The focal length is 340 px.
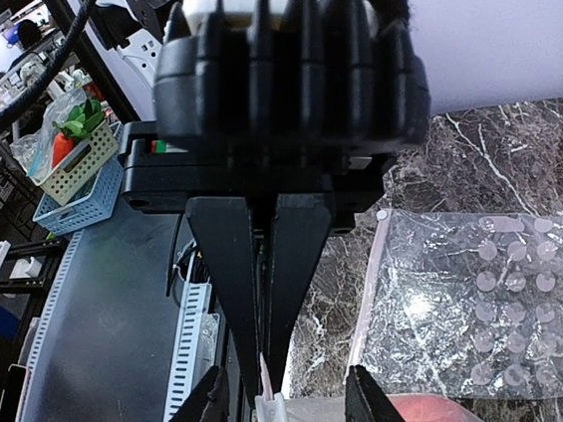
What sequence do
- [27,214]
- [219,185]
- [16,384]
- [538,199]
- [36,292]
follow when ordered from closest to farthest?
[219,185] → [538,199] → [16,384] → [36,292] → [27,214]

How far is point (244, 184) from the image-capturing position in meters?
0.11

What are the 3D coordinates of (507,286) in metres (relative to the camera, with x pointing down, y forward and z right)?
(0.095, 0.356, 0.282)

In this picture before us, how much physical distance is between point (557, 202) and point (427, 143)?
24.8cm

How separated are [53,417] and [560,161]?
967 millimetres

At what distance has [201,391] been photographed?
7.7 cm

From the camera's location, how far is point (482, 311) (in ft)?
1.16

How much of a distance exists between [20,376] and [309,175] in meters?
0.73

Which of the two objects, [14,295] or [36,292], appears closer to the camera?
[36,292]

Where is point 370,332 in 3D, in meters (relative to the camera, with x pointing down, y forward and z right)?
(0.148, 0.388, 0.107)

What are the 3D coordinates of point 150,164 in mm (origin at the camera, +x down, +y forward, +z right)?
(-15, 104, -42)

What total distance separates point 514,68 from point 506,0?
0.14 meters

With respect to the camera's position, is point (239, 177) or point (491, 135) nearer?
point (239, 177)

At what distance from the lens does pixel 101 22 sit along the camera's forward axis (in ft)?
1.09

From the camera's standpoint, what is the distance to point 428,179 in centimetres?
50.8

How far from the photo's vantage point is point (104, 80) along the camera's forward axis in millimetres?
605

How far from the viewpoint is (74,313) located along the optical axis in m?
0.56

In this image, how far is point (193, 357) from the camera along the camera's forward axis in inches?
17.10

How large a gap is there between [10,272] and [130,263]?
45.1 centimetres

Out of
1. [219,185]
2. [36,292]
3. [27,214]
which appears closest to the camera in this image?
[219,185]

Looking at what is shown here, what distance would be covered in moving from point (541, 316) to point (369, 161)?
0.37m

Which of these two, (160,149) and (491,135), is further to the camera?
(491,135)

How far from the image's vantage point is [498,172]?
470 millimetres
